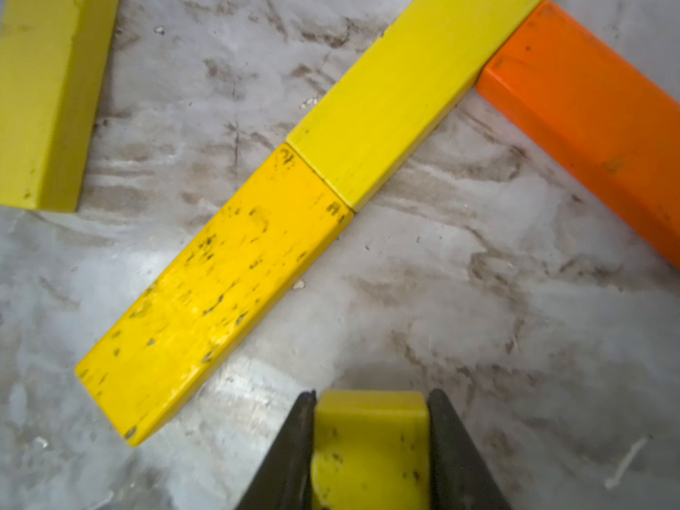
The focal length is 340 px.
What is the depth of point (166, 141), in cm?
12.4
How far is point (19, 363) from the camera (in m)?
0.119
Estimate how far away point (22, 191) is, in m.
0.111
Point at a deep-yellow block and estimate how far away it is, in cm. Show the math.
Pixel: (418, 68)
Endpoints: (384, 32), (457, 99)
Size in pixels = √((457 − 384)² + (99 − 32)²) = 99 px
Real size ≈ 3.0 cm
Depth = focal length × real size ÷ size in pixels = 340 × 3.0 ÷ 99 = 10.3 cm
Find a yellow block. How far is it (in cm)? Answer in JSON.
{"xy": [27, 158], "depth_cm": 11.2}
